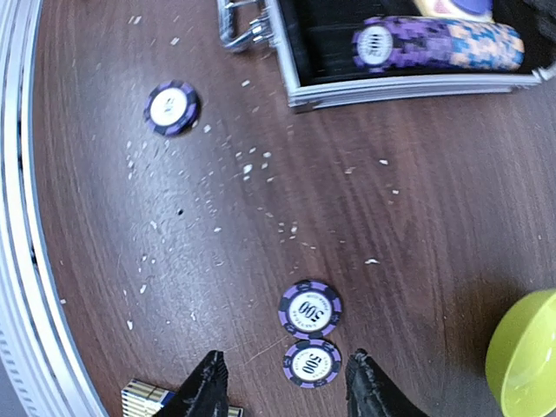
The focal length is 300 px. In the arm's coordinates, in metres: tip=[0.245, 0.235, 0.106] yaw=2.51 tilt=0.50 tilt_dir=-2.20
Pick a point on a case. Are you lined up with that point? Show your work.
Case: pixel (309, 32)
Where the gripper would land: (286, 304)
Offset right in the picture ≈ 0.018 m
Offset up in the picture ≈ 0.178 m
Picture right, in the arm's axes = (cos(yaw), sin(yaw)) = (cos(2.51), sin(2.51)) = (-0.807, 0.590)
Picture up, in the arm's axes = (-sin(yaw), cos(yaw)) = (-0.590, -0.807)
Move = offset right × picture right + offset up × picture up = 0.018 × (-0.807, 0.590) + 0.178 × (-0.590, -0.807) = (-0.120, -0.133) m
Target = tip + move = (0.245, 0.235) + (-0.120, -0.133) = (0.125, 0.102) m
Distance to move = √((-0.120)² + (-0.133)²) = 0.179 m
Lined up (within 0.02 m)? 0.179 ≥ 0.02, so no
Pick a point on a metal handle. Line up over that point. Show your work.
Metal handle: pixel (259, 32)
Where the gripper would land: (286, 304)
Offset right in the picture ≈ -0.015 m
Offset up in the picture ≈ 0.173 m
Picture right, in the arm's axes = (cos(yaw), sin(yaw)) = (cos(2.51), sin(2.51)) = (-0.807, 0.590)
Picture up, in the arm's axes = (-sin(yaw), cos(yaw)) = (-0.590, -0.807)
Move = offset right × picture right + offset up × picture up = -0.015 × (-0.807, 0.590) + 0.173 × (-0.590, -0.807) = (-0.090, -0.148) m
Target = tip + move = (0.245, 0.235) + (-0.090, -0.148) = (0.155, 0.087) m
Distance to move = √((-0.090)² + (-0.148)²) = 0.173 m
Lined up before moving (within 0.02 m)? 0.173 ≥ 0.02, so no
